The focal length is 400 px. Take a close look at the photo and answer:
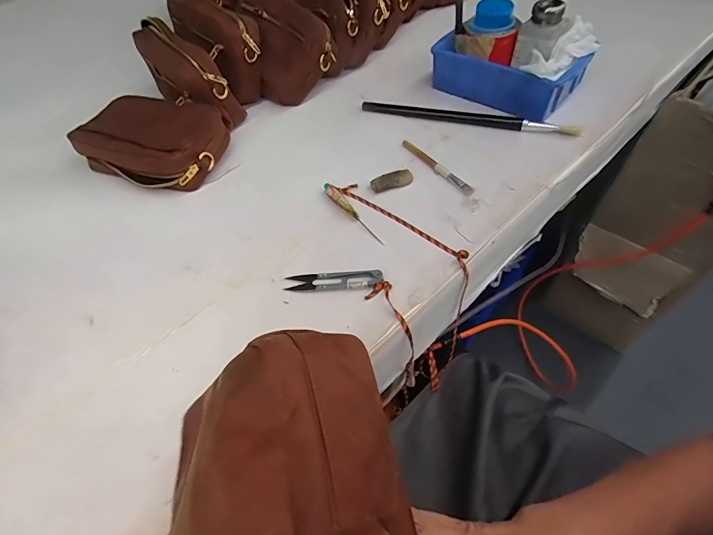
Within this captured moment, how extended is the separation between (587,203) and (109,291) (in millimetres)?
906

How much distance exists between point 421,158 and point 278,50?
28.3 cm

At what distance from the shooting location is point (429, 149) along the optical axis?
21.51 inches

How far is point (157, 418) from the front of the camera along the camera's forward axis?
1.132 ft

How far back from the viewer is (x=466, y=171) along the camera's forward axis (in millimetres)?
491

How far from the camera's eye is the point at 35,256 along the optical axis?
45.1 cm

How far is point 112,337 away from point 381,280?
0.898ft

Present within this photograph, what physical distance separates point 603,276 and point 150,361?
0.98 m

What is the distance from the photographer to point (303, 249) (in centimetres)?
44.5

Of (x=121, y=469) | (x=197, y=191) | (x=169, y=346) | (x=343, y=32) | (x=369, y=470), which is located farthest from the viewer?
(x=343, y=32)

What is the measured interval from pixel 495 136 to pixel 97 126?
55.6cm

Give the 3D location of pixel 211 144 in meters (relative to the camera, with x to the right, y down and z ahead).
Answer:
(-0.189, -0.161, 0.522)

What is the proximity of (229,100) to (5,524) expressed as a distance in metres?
0.52

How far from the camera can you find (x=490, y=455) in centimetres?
47.0

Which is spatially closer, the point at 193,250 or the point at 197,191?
the point at 193,250

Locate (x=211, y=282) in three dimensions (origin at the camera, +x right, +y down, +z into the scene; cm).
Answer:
(-15.3, 1.6, 42.4)

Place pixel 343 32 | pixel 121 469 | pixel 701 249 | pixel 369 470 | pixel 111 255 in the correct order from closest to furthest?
pixel 369 470
pixel 121 469
pixel 111 255
pixel 343 32
pixel 701 249

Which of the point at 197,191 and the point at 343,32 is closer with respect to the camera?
the point at 197,191

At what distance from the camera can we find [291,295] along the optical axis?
411mm

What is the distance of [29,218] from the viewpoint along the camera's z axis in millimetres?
481

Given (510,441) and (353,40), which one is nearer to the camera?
(510,441)

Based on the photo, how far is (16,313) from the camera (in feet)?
1.35

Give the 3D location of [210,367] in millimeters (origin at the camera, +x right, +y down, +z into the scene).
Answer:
(-134, 92, 368)
